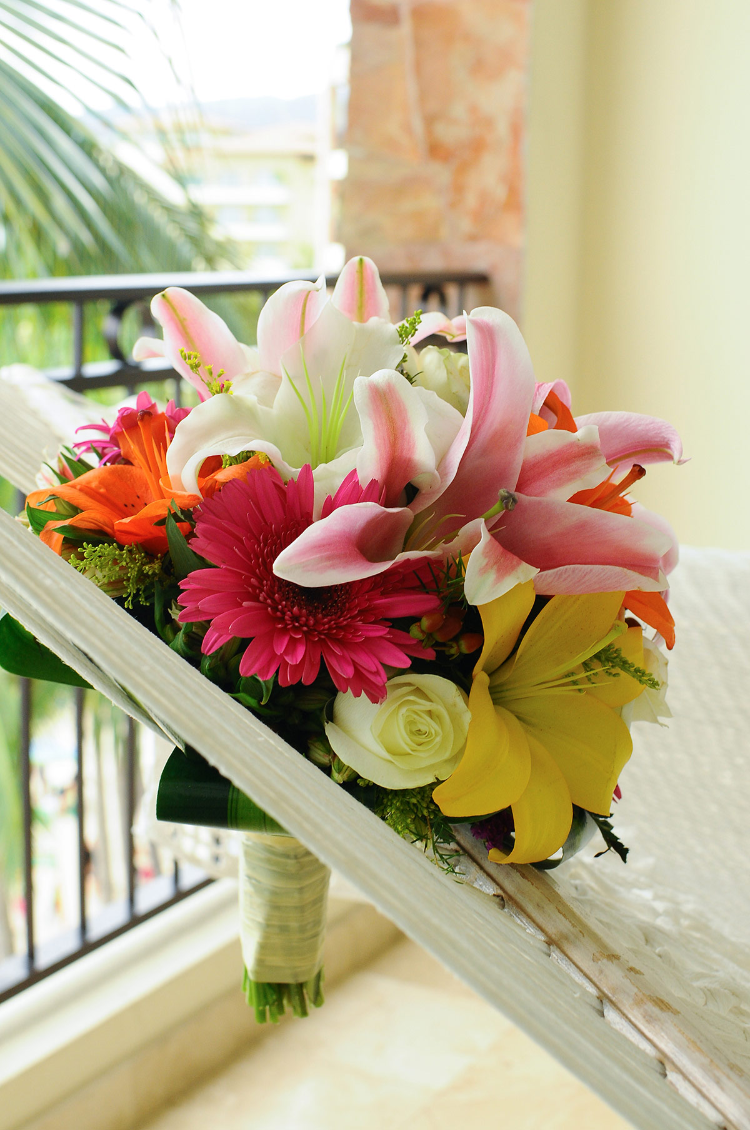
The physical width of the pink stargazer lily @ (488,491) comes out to 16.6 cm.
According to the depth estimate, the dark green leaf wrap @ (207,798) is 56.8 cm from the camera.
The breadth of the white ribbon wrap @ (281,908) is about 4.2 cm.
